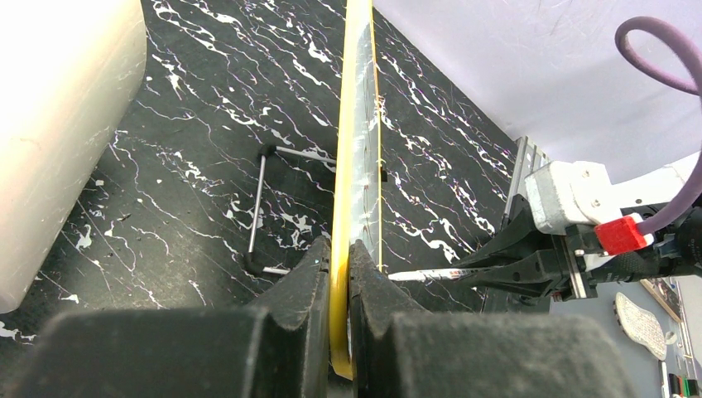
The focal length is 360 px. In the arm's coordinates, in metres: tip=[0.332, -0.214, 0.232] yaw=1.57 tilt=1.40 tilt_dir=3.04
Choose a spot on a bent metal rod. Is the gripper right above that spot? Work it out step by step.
Bent metal rod: pixel (258, 197)
Going straight down, the gripper lands at: (338, 245)
Gap right in the picture ~ 0.024 m (measured parallel to the ground, though from here the point appears left of the landing spot)
Gap up in the picture ~ 0.136 m
Picture right, in the arm's axes = (cos(yaw), sin(yaw)) = (cos(1.57), sin(1.57)) = (0.001, 1.000)
Picture up, in the arm's axes = (-sin(yaw), cos(yaw)) = (-1.000, 0.001)
Move = gap right * picture right + gap up * picture up = 0.024 * (0.001, 1.000) + 0.136 * (-1.000, 0.001) = (-0.136, 0.024) m
New position = tip + move = (0.332, -0.214) + (-0.136, 0.024) = (0.196, -0.190) m
Length of the move = sqrt((-0.136)**2 + 0.024**2) = 0.138 m
Lined up (within 0.02 m)? 0.138 >= 0.02, so no
